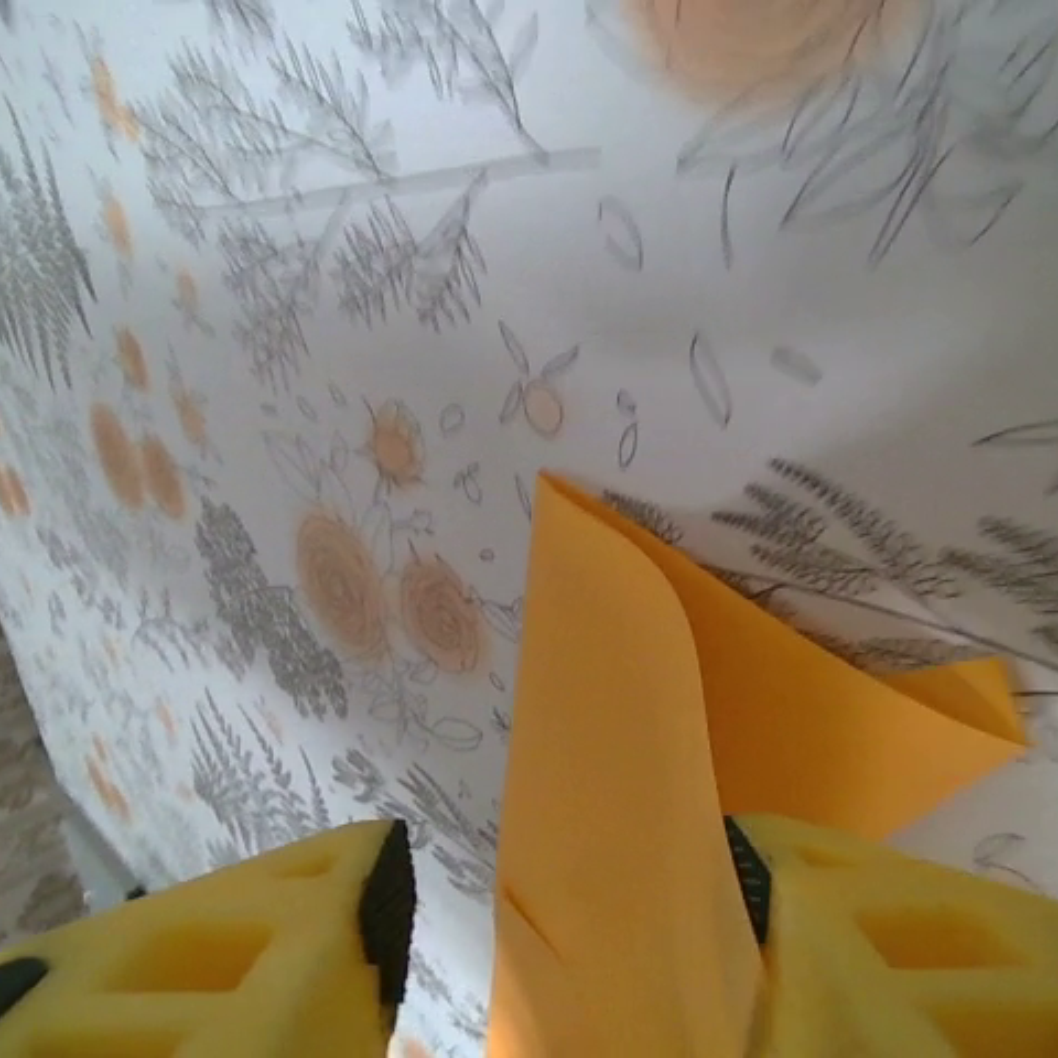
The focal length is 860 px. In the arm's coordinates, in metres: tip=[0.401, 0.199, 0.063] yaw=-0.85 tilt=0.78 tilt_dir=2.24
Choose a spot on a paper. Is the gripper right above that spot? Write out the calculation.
Paper: pixel (673, 710)
Going straight down, the gripper lands at: (794, 679)
Error right in the image: about -0.018 m
Error up in the image: about -0.012 m
Image right, in the arm's axes = (cos(yaw), sin(yaw)) = (cos(-0.85), sin(-0.85)) = (0.660, -0.751)
Image up, in the arm's axes = (-sin(yaw), cos(yaw)) = (0.751, 0.660)
Move = error right * image right + error up * image up = -0.018 * (0.660, -0.751) + (-0.012) * (0.751, 0.660) = (-0.021, 0.006) m
Goal = tip + move = (0.401, 0.199) + (-0.021, 0.006) = (0.380, 0.205) m
Distance to move = sqrt((-0.021)^2 + 0.006^2) = 0.022 m
Lined up (within 0.02 m)? 0.022 >= 0.02, so no
